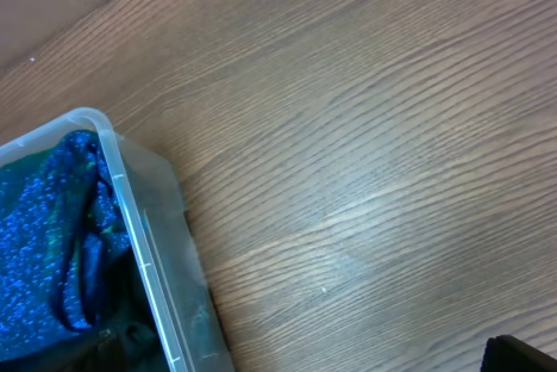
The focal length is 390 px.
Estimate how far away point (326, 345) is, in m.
0.419
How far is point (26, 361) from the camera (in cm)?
36.3
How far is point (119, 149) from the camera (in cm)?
33.8
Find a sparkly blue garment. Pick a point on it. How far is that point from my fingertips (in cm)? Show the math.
Where the fingertips would meet: at (302, 355), depth ≈ 9.5 cm
Sparkly blue garment: at (30, 234), depth ≈ 32.8 cm
Forward = object depth - fingertip depth = 32.8 - 9.5 = 23.3 cm
Right of the fingertips ≈ -23.4 cm
Down from the fingertips ≈ -1.6 cm
Straight-line distance = √(forward² + right² + down²) = √(23.3² + (-23.4)² + (-1.6)²) = 33.1 cm
